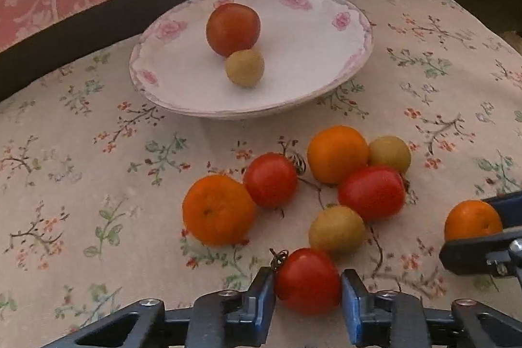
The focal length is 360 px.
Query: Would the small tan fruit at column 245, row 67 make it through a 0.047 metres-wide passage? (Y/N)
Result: Y
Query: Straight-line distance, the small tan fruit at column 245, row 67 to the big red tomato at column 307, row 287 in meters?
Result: Approximately 0.161 metres
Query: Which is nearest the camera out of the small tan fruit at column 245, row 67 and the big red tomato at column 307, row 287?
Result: The big red tomato
